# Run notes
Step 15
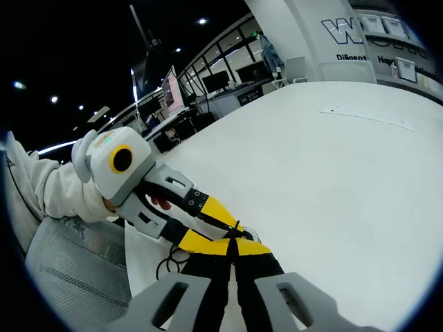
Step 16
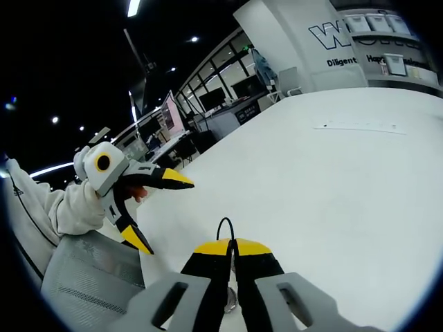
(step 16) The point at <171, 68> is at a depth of 326.1 cm.
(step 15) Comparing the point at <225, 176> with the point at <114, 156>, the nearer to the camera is the point at <114, 156>.
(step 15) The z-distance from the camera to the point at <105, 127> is 375.1 cm.
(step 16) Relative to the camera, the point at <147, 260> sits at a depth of 24.2 cm.
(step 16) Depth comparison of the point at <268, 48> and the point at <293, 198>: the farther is the point at <268, 48>.
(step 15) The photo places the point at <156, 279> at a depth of 14.0 cm.
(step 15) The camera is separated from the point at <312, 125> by 29.0 cm.
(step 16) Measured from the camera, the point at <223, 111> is 212.3 cm away.
